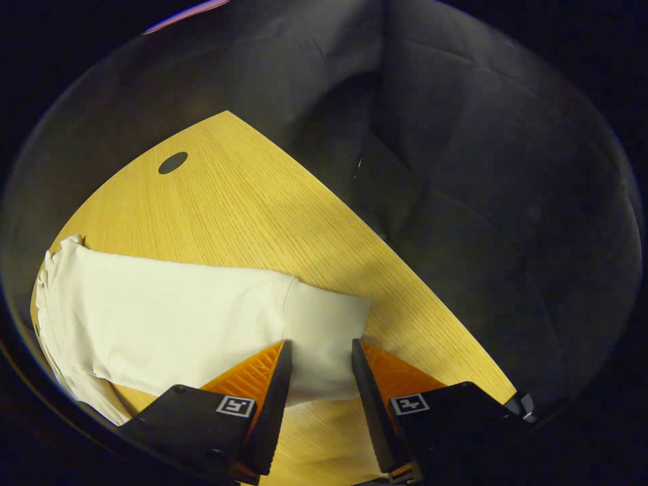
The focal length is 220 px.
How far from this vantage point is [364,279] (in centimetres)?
15.6

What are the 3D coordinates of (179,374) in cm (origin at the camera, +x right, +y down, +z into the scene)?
(-11.6, 11.9, 11.1)

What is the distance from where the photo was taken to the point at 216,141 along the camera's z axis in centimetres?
27.2

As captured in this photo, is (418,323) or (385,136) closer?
(418,323)

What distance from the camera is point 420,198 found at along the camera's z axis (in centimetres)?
46.4

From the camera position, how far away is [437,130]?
350 millimetres

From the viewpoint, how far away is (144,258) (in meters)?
0.167

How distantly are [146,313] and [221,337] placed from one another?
0.088 m

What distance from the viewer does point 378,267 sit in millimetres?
160

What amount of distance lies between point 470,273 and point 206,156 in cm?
58.4

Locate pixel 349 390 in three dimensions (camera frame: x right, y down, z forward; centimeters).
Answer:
(1.7, 10.9, 11.0)

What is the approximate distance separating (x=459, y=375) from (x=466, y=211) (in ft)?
1.281

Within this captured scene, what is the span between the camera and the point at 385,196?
558 millimetres

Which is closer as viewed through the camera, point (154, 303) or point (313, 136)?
point (154, 303)

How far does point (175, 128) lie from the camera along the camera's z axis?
0.321m

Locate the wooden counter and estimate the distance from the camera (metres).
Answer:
(240, 202), 0.200 metres

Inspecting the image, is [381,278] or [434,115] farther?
[434,115]

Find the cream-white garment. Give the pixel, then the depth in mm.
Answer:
(172, 318), 138 mm

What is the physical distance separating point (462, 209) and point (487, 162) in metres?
0.133
